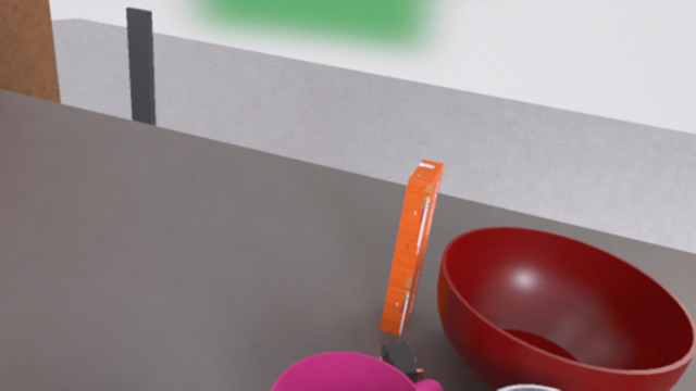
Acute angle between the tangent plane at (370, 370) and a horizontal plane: 90 degrees
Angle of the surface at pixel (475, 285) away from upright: 31 degrees
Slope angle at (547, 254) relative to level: 84 degrees
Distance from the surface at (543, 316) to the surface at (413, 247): 17 cm
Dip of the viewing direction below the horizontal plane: 24 degrees
